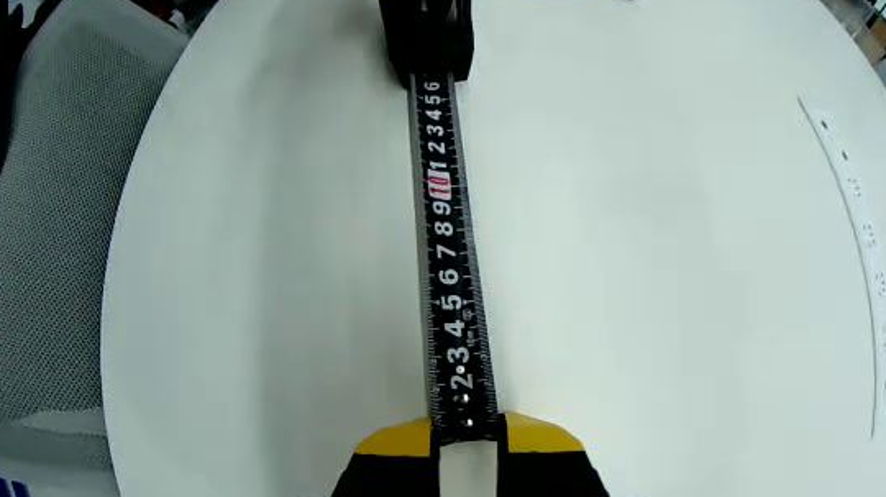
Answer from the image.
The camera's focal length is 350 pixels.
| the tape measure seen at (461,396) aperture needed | 0.9 in |
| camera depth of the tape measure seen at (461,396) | 4.6 in |
